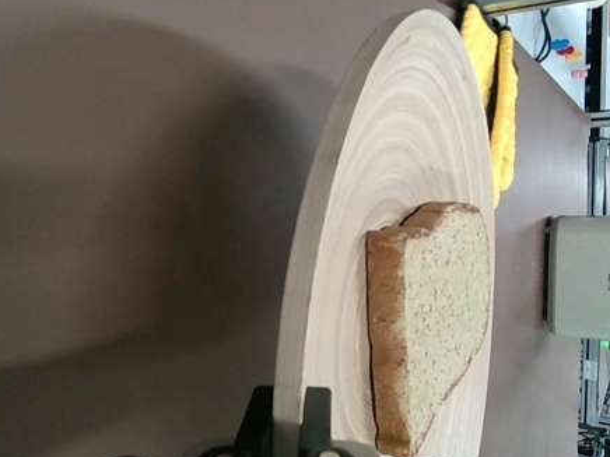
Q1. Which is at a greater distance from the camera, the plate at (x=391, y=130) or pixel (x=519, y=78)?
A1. It would be pixel (x=519, y=78).

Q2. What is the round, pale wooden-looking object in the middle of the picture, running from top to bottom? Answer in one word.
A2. Plate

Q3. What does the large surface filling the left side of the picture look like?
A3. It is a plain, smooth, brownish-grey surface, like a tabletop.

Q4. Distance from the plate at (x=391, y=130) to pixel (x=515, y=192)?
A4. Roughly 68.9 centimetres in a straight line.

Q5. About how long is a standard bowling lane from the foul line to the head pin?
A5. It is 60 feet, or about 18 metres, long.

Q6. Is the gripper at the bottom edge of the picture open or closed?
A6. The gripper looks nearly closed, with its fingers on either side of the rim of an object.

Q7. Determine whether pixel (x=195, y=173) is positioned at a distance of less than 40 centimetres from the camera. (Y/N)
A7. Y

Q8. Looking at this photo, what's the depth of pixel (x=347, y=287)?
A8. Its depth is about 23.0 centimetres.

